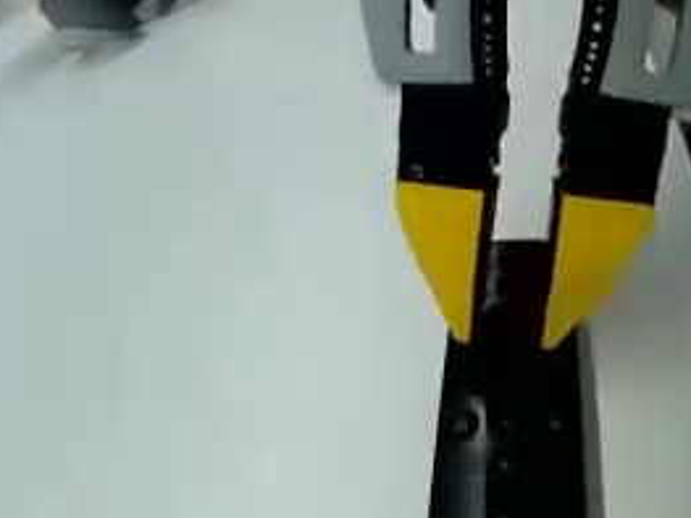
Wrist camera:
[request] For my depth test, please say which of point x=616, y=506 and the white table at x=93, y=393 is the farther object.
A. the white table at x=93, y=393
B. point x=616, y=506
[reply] A
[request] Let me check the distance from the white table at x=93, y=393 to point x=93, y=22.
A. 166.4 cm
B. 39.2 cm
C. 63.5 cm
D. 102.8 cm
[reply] B
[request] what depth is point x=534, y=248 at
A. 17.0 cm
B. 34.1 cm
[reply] A
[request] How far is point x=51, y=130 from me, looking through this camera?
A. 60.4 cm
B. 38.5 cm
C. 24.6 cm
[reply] B
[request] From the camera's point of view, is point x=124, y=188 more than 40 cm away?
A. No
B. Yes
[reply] A
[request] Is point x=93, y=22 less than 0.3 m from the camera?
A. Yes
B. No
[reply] B
